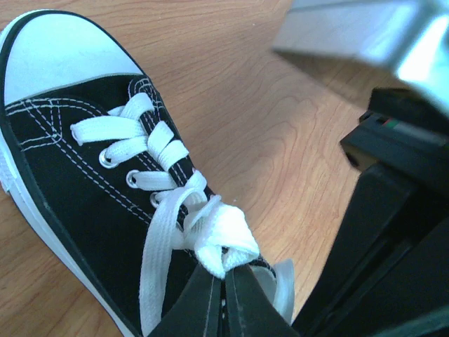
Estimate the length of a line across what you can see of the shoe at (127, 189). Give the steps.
Real span ≈ 7.7 cm
Endpoints: (51, 249), (184, 146)
Span in pixels = √((184 − 51)² + (249 − 146)²) = 168 px
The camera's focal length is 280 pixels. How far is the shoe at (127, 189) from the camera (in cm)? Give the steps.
Depth = focal length × real span ÷ span in pixels = 280 × 7.7 ÷ 168 = 12.8 cm
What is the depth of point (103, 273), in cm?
12.0
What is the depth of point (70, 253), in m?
0.12
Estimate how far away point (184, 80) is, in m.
0.23
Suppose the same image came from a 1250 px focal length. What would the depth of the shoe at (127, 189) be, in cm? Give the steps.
Depth = focal length × real span ÷ span in pixels = 1250 × 7.7 ÷ 168 = 57.3 cm
